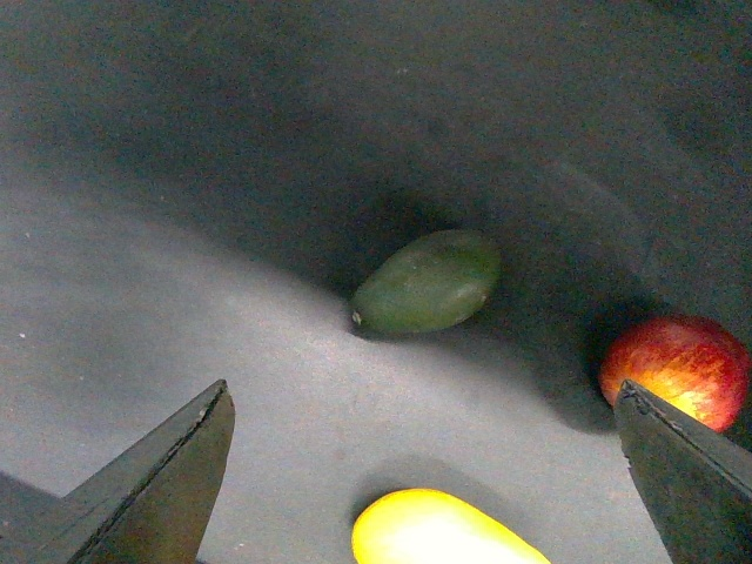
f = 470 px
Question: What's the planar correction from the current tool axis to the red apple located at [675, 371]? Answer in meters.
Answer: Right by 0.162 m, down by 0.105 m

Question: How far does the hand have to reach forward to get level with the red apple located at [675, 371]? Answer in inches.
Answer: 5.1 in

